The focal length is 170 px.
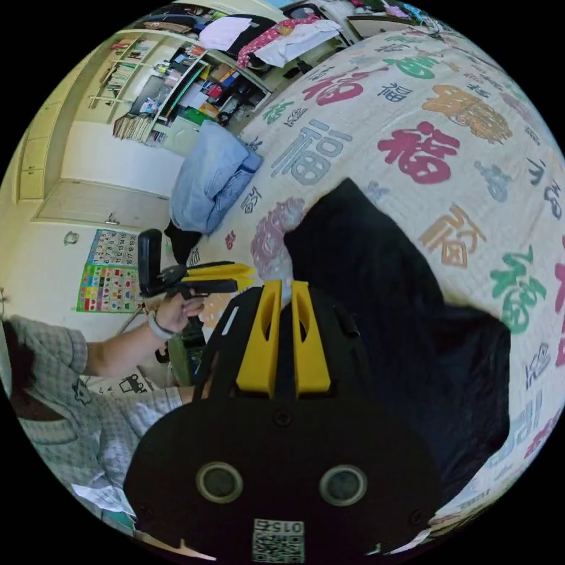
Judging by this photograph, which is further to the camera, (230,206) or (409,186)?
(230,206)

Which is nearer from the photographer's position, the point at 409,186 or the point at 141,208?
the point at 409,186

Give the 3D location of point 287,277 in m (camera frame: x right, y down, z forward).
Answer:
(0.008, -0.008, 0.248)

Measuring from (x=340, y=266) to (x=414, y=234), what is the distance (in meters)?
0.09

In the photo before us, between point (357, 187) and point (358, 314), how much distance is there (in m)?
0.16

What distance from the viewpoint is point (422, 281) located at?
0.438 ft

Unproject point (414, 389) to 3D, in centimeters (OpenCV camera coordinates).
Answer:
(13.5, 10.9, 12.1)

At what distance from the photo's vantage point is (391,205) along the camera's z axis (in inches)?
6.22

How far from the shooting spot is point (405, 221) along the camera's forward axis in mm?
148

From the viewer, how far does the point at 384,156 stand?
0.16 meters

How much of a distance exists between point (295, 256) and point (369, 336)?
0.14 meters

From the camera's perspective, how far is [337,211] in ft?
0.66

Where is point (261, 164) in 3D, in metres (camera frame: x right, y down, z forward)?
(-0.048, -0.263, 0.327)

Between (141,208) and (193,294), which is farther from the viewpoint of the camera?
(141,208)

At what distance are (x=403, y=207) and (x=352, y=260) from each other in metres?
0.09

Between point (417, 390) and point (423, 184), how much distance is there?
0.22 metres

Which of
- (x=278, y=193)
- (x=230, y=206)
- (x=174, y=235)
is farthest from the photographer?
(x=174, y=235)

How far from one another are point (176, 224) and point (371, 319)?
556 millimetres

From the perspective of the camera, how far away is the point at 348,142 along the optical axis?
19.1 cm

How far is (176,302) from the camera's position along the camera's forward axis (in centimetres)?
24.6

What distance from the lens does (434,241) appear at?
12.7cm

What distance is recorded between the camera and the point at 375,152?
166 mm

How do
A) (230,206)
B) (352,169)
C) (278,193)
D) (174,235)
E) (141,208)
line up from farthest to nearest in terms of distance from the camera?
(141,208), (174,235), (230,206), (278,193), (352,169)
